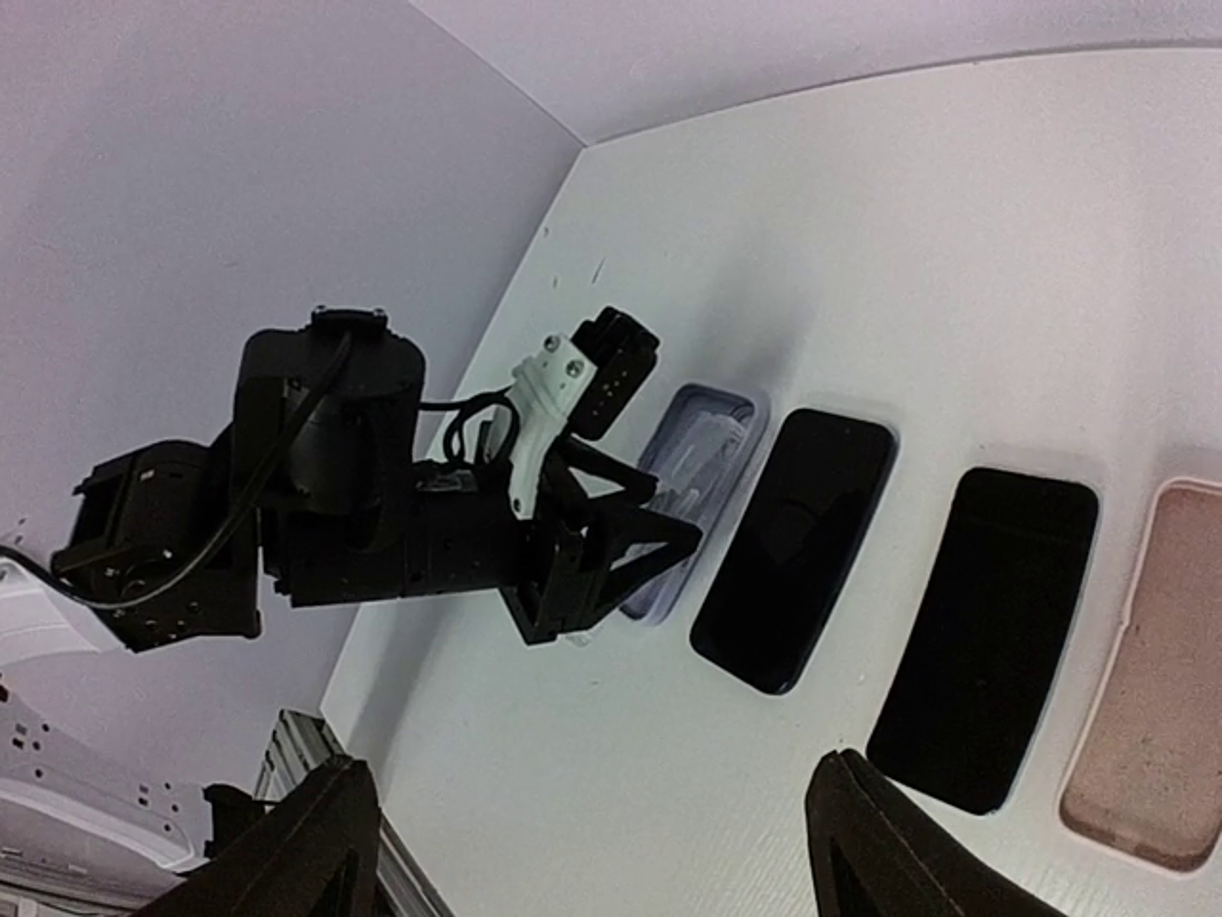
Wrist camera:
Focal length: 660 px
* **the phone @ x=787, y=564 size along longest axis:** 0.147 metres
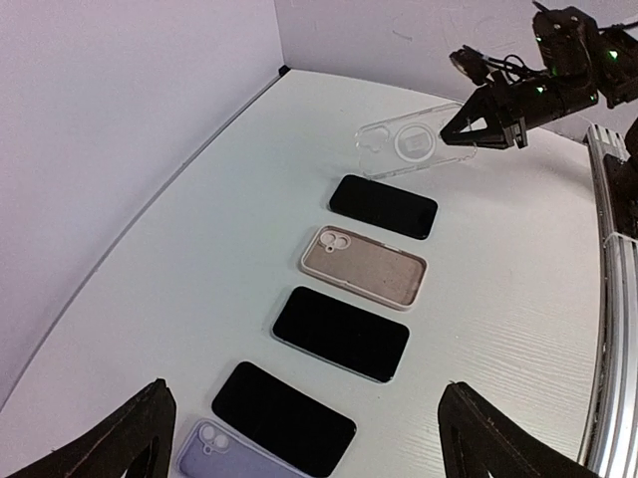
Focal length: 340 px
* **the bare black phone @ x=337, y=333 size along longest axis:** 0.144 metres
